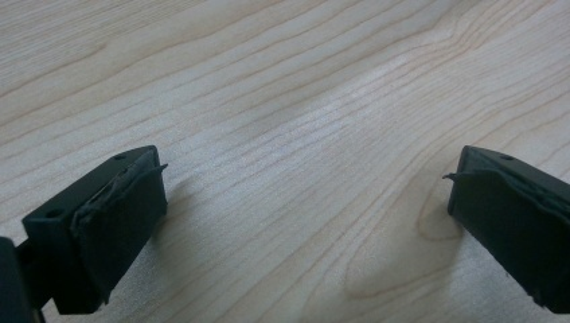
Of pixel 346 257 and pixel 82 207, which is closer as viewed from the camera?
pixel 82 207

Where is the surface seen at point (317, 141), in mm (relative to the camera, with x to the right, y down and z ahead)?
(13, -7, 111)

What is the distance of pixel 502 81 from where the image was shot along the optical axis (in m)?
0.124

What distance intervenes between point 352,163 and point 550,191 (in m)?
0.056

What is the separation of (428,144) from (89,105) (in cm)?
13.4

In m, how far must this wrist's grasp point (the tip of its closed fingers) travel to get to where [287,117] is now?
0.025

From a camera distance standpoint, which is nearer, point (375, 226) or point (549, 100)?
point (375, 226)

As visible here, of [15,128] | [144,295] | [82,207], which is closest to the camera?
[82,207]

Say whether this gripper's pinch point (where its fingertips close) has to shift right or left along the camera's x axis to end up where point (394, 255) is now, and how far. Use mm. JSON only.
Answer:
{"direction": "right", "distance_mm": 26}

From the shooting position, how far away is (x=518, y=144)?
11.2 cm

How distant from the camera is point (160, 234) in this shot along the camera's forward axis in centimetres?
9.7

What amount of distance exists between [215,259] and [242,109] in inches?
2.23

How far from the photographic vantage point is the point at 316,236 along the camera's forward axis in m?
0.098

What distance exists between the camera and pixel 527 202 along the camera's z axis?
0.063 meters

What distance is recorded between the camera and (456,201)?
0.279ft

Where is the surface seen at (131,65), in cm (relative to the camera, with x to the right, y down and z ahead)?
(-6.5, -4.1, 12.3)

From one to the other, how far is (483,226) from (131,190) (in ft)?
0.298

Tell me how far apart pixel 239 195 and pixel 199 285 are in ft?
0.103

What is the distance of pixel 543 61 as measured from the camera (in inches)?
5.05

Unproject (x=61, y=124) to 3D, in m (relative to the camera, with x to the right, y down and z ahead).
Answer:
(-0.086, -0.014, 0.111)

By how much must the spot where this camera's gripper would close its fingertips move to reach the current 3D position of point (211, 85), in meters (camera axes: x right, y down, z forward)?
(-0.040, -0.038, 0.007)

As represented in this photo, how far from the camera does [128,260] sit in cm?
7.0

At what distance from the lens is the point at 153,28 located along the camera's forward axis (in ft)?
0.428

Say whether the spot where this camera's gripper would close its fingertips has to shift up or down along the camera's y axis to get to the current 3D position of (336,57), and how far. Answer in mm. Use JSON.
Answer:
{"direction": "up", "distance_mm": 52}

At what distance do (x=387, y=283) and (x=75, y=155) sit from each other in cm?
11.8

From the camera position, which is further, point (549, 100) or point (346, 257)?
point (549, 100)

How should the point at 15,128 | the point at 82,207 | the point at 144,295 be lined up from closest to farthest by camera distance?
the point at 82,207, the point at 144,295, the point at 15,128
